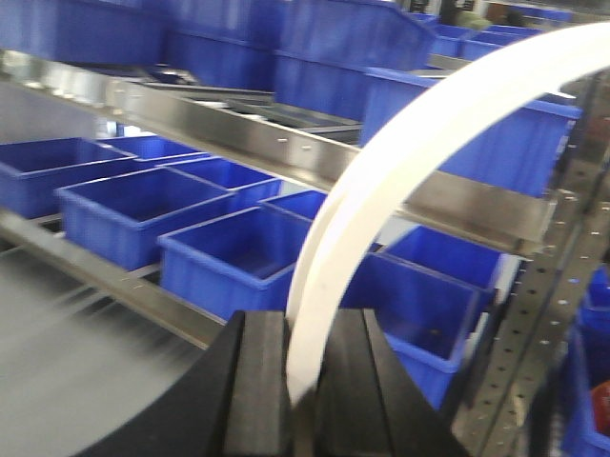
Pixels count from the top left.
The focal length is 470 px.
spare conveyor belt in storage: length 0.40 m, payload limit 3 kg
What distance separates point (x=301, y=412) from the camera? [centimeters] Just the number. 8.9
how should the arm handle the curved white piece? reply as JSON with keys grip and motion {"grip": "gentle but firm, don't crease it", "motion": "slow, keep the free end clear of the rack"}
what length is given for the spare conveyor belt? 0.40 m
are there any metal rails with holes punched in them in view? yes, several
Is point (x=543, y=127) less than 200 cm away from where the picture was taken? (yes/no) Yes.
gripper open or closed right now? closed, or nearly so, around the white strip
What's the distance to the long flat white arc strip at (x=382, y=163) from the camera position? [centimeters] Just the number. 8.7
